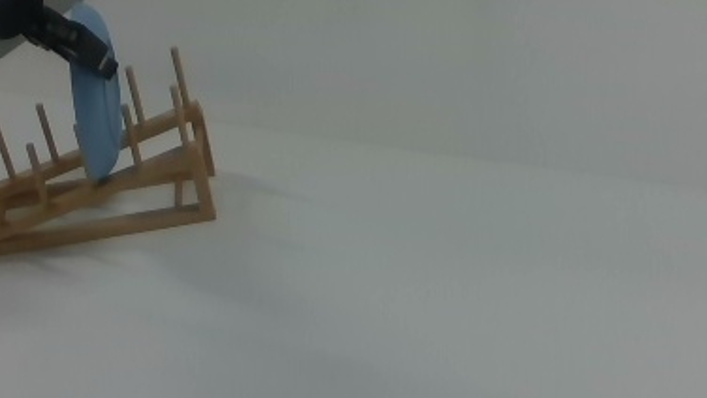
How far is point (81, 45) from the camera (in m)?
1.13
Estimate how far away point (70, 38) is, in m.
1.11
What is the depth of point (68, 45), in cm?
110.7
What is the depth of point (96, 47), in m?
1.15
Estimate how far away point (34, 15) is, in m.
1.10
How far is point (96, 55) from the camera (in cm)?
115.0
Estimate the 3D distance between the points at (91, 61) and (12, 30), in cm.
8.4
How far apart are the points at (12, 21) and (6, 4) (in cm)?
2.0
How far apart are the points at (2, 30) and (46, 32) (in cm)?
4.2
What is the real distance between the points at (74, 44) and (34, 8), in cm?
5.0
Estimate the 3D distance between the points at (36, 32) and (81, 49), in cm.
5.2
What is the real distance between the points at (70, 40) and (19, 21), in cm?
5.0
